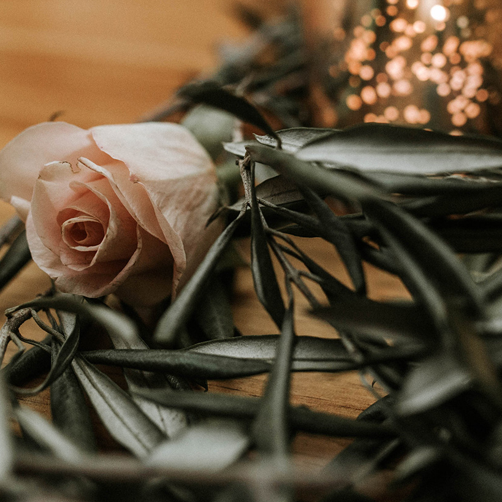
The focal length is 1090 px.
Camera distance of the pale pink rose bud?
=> ~24.2 cm
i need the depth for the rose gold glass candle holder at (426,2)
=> ~29.9 cm
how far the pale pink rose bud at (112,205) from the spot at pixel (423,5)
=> ~11.0 cm
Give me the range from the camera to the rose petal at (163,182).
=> ~24.4 cm
